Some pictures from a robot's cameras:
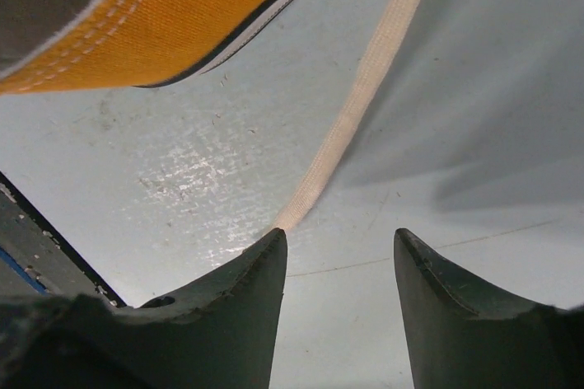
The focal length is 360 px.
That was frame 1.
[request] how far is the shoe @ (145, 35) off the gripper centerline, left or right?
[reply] 4.9cm to the left
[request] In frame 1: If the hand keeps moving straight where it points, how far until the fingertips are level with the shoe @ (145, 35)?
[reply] 0.8cm
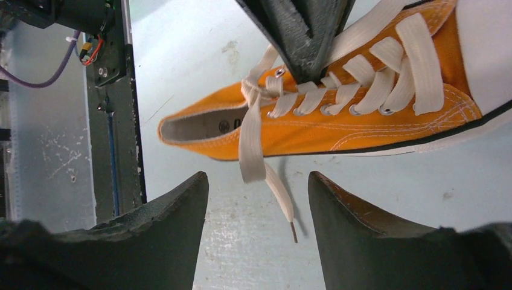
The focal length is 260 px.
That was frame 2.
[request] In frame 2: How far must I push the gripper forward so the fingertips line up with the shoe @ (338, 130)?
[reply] 1.8cm
